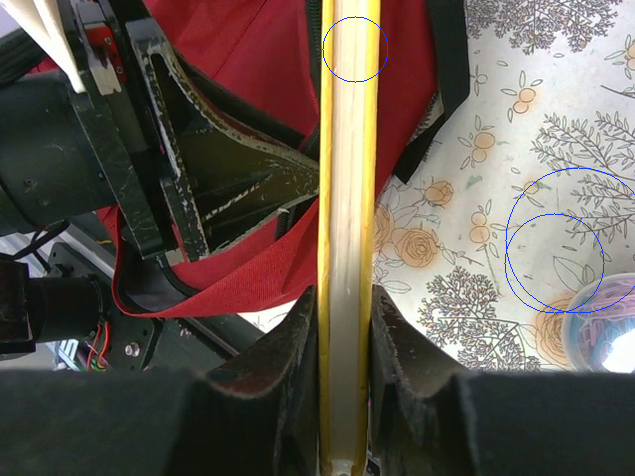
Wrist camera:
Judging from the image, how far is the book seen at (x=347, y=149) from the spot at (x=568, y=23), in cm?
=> 23.5
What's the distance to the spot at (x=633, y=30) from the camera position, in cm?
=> 23.1
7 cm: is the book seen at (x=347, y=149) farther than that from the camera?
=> Yes
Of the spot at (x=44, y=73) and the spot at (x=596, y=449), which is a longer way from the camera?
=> spot at (x=44, y=73)
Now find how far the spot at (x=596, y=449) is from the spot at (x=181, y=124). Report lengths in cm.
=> 16.5
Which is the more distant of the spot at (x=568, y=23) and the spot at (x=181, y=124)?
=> spot at (x=568, y=23)
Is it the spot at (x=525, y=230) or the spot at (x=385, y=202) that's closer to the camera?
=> spot at (x=525, y=230)
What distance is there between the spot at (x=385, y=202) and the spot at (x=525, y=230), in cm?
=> 9.6
